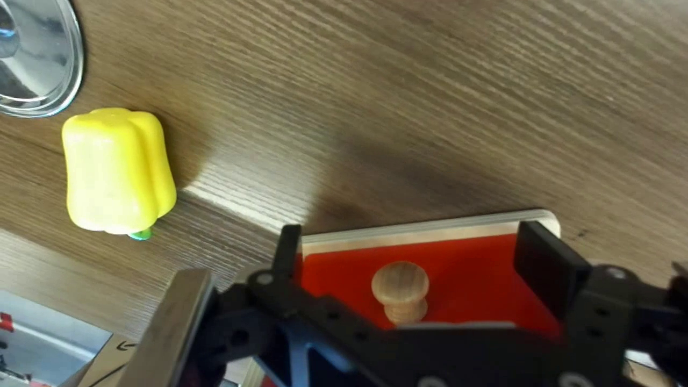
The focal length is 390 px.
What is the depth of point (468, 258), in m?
0.184
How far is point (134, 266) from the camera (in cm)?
27.1
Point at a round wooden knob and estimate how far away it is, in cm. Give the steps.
Location: (400, 282)
Opposite edges: (375, 297), (428, 288)
Span in the image = sqrt((428 - 375)^2 + (297 - 288)^2) = 54 px
Actual span ≈ 2.1 cm
Distance from the camera = focal length * actual span / span in the image = 390 * 2.1 / 54 = 15.2 cm
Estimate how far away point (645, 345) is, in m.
0.111
